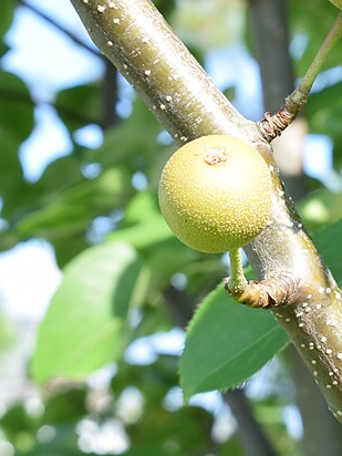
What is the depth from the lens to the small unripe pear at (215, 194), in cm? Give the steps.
Edge pixels: (215, 134), (215, 253)
True span across the view ≈ 3.4 cm
Apparent span = 253 - 134 = 119 px
Focal length ≈ 2060 px
Distance = focal length * true span / apparent span = 2060 * 3.4 / 119 = 58.9 cm
